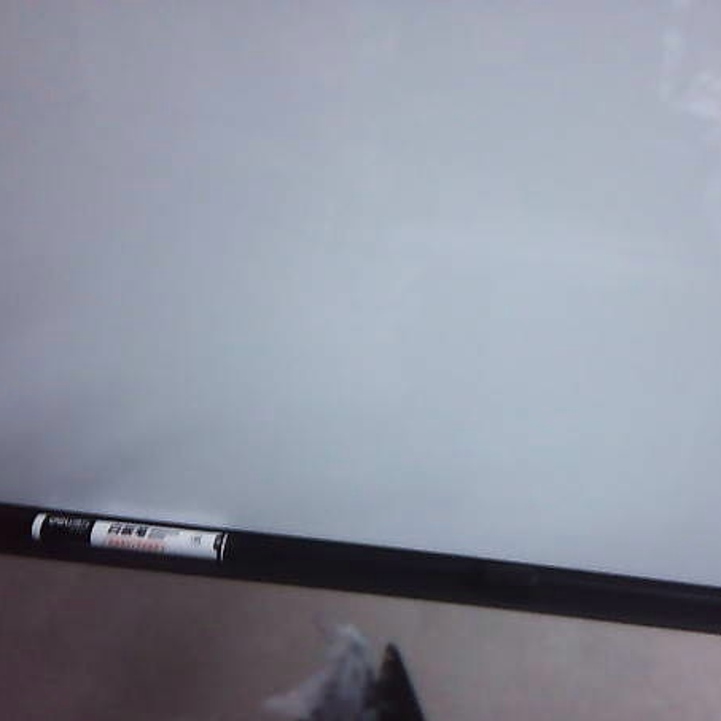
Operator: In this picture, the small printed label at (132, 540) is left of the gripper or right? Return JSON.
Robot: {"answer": "left"}
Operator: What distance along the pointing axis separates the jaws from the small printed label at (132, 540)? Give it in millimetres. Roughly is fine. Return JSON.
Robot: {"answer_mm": 285}
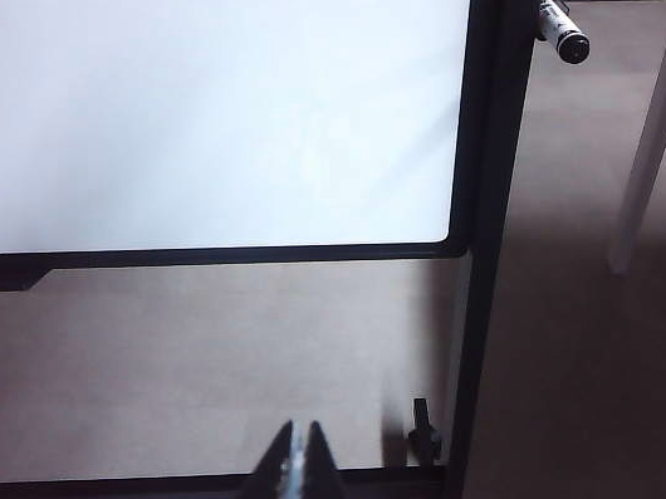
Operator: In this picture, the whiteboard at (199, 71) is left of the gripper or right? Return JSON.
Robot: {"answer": "left"}
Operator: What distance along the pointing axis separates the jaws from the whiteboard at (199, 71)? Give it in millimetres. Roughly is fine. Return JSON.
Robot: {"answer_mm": 287}
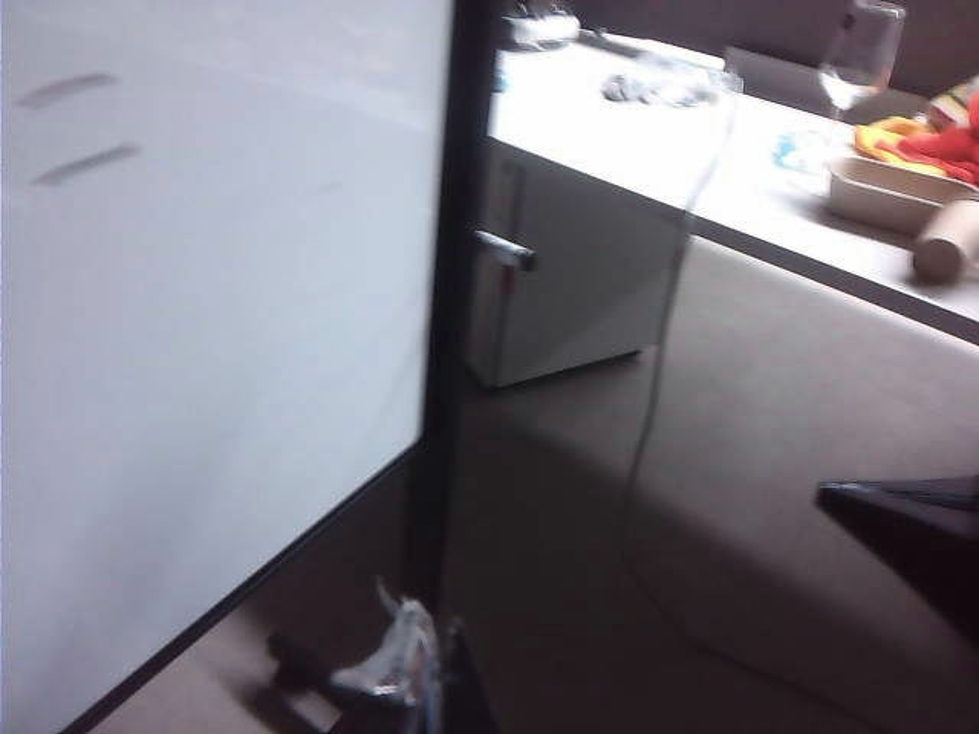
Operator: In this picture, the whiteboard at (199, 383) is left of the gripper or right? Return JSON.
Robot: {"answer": "left"}
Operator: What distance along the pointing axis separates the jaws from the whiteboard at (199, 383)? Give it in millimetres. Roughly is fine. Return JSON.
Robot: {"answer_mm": 242}
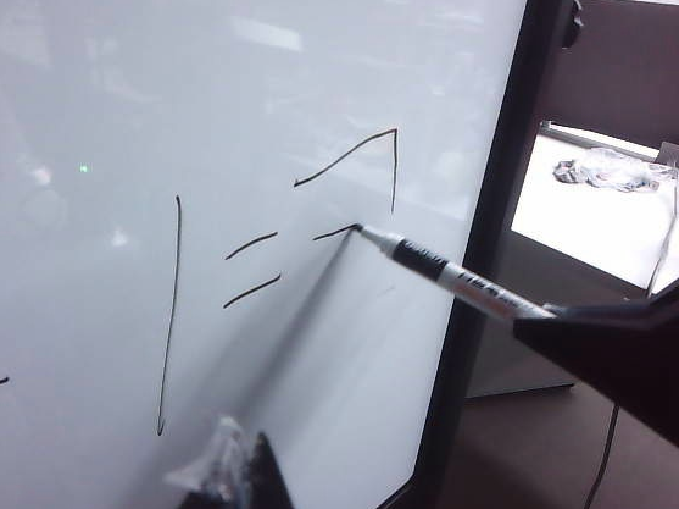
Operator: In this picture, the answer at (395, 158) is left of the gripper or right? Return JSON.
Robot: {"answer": "right"}
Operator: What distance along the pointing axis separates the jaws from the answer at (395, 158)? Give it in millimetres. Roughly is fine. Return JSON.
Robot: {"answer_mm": 248}
